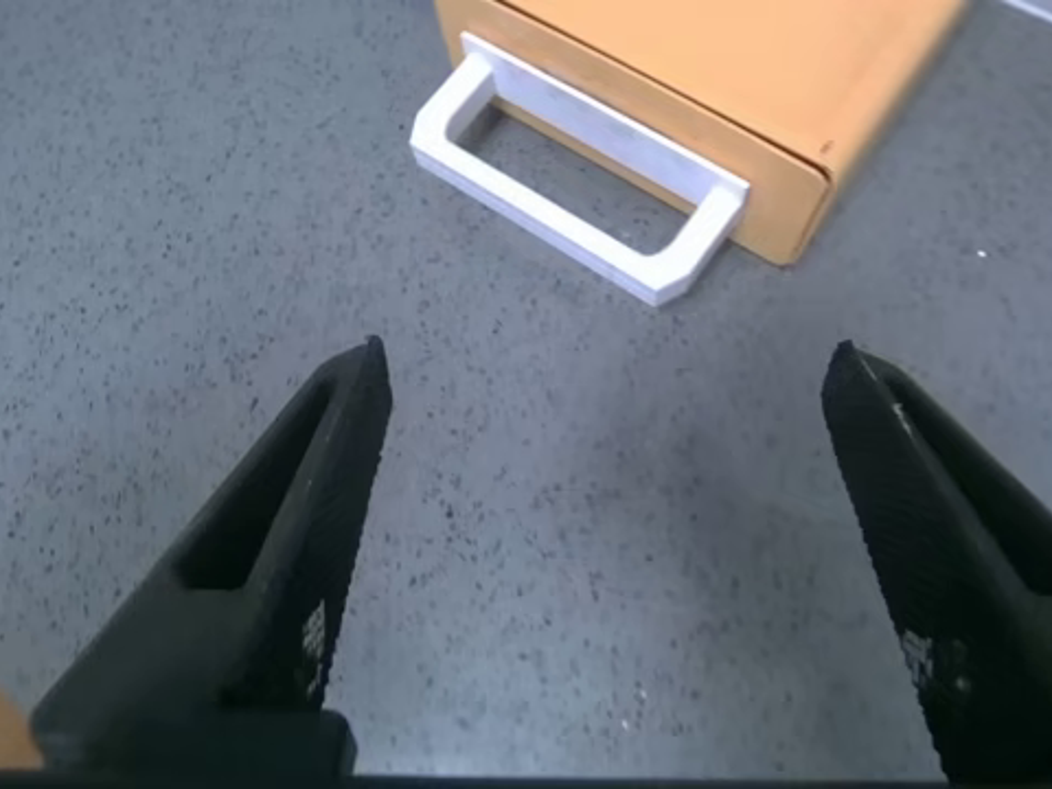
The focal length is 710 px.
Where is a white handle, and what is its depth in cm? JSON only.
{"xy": [656, 275], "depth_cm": 29.1}
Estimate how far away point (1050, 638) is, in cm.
7.3
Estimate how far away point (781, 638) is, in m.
0.28
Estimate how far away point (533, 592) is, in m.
0.30
